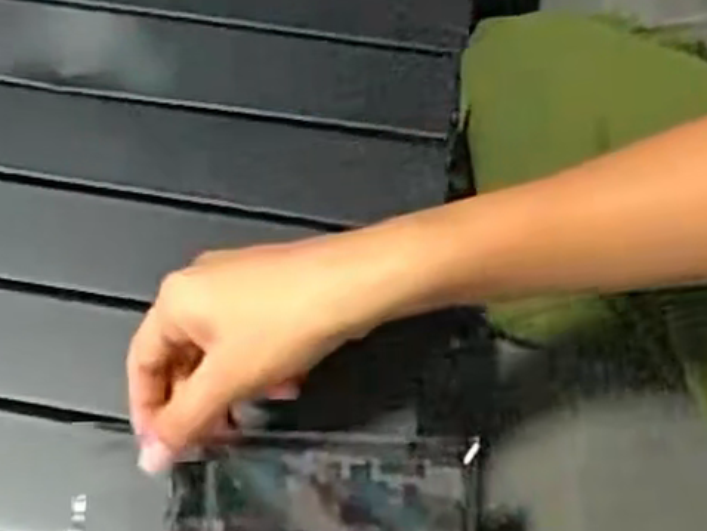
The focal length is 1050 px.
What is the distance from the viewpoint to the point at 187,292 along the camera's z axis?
1.411ft

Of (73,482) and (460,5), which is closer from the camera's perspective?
(73,482)

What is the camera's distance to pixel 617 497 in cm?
54.1

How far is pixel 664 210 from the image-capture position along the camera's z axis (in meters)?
0.404

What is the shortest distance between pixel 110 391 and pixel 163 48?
7.92 inches

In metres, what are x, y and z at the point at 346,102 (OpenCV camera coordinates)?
(-0.004, -0.087, 0.556)

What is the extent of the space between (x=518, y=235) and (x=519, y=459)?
6.88 inches

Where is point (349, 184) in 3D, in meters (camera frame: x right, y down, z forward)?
(-0.002, -0.042, 0.544)

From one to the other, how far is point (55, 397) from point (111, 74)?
0.184 m

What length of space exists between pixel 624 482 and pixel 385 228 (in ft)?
0.696

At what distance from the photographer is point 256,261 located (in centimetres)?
42.9

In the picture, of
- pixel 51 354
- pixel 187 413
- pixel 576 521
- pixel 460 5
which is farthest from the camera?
pixel 460 5

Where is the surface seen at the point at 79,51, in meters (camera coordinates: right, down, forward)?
(-0.152, -0.119, 0.571)

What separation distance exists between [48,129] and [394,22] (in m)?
0.200

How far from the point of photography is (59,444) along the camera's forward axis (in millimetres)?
464

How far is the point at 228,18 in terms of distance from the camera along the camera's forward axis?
585 millimetres

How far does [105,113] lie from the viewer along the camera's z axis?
21.73 inches

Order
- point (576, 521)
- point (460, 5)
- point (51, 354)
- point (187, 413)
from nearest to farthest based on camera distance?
1. point (187, 413)
2. point (51, 354)
3. point (576, 521)
4. point (460, 5)

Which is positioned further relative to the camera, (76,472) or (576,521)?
(576,521)

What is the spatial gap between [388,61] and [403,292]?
0.685 feet

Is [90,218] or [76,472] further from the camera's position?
[90,218]

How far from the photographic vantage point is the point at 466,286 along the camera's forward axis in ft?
1.353

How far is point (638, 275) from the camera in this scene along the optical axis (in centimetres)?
41.8
